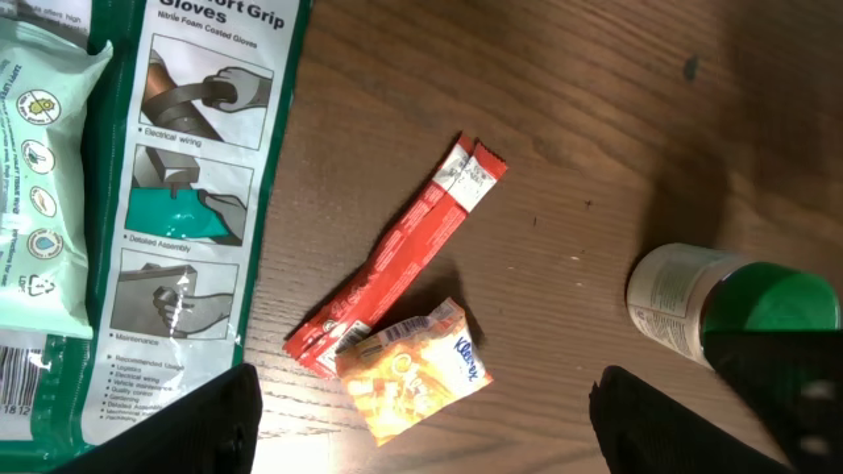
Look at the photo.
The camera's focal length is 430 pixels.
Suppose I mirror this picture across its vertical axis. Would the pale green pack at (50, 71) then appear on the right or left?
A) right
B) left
A) right
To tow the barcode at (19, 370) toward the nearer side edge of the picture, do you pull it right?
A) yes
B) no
B) no
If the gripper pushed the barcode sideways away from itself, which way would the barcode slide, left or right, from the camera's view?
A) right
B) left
B) left
